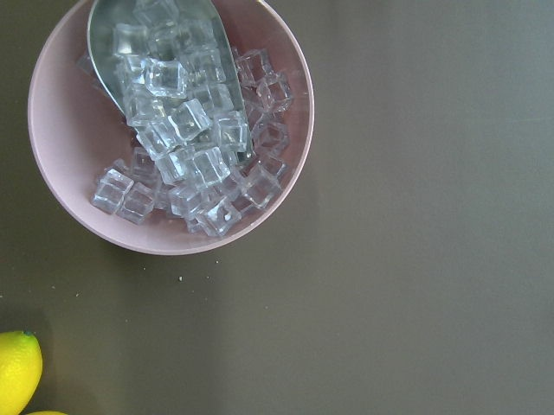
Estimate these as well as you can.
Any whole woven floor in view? no
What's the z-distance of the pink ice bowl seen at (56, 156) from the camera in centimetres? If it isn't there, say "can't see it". 29.3
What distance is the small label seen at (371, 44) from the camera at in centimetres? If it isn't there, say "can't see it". can't see it
